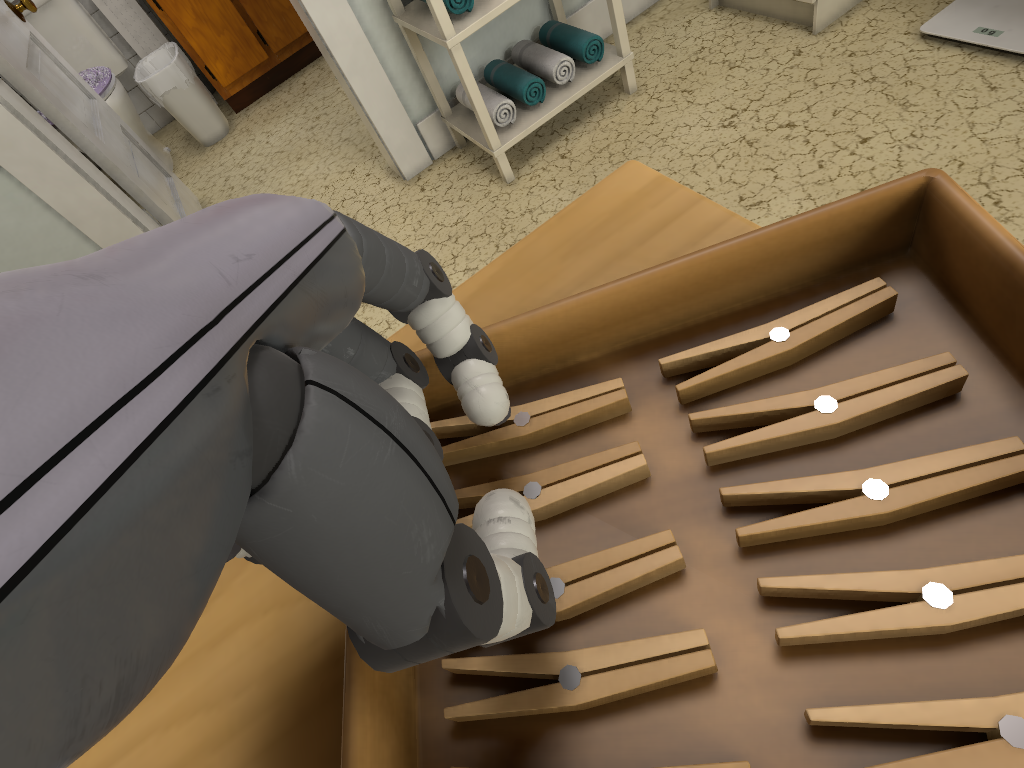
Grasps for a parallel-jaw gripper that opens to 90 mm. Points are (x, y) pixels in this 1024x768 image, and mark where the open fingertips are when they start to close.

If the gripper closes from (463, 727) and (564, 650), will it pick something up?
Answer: No

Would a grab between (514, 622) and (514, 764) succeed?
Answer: Yes

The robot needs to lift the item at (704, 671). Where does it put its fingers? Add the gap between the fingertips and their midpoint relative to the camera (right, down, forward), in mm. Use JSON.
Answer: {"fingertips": [[510, 765], [520, 622]], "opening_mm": 35, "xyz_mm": [1, 84, 159]}

